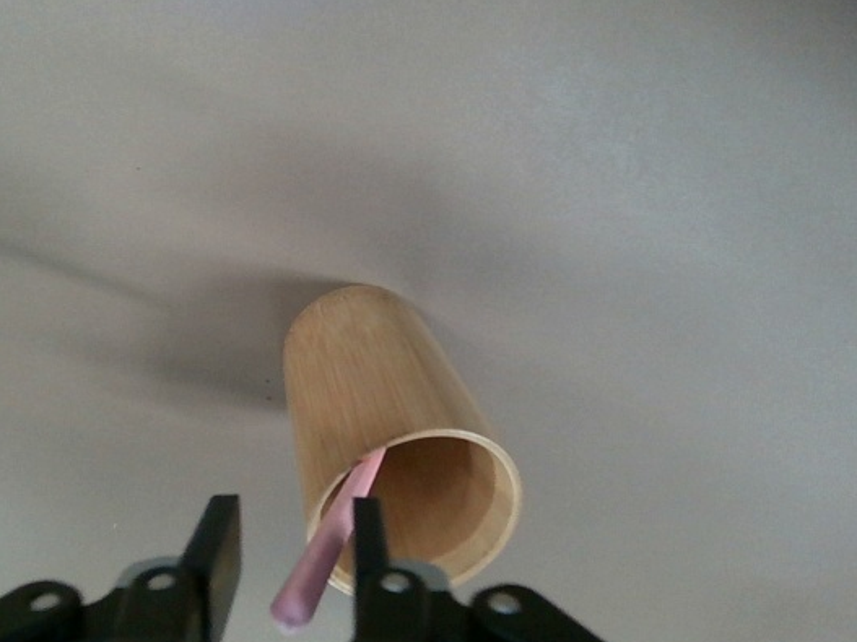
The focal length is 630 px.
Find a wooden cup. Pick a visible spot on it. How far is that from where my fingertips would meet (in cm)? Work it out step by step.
Where the fingertips would meet: at (299, 533), depth ~ 16.4 cm
Wooden cup: at (371, 382), depth ~ 24.6 cm
Ahead = object depth - fingertip depth = 24.6 - 16.4 = 8.2 cm
Right of the fingertips ~ 2.3 cm
Down from the fingertips ~ -2.9 cm
Straight-line distance = sqrt(ahead**2 + right**2 + down**2) = sqrt(8.2**2 + 2.3**2 + (-2.9)**2) = 9.0 cm
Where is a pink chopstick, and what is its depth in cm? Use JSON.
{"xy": [295, 603], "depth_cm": 12.6}
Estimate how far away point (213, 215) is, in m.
0.296
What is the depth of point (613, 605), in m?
0.467
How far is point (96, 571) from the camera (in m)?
0.375
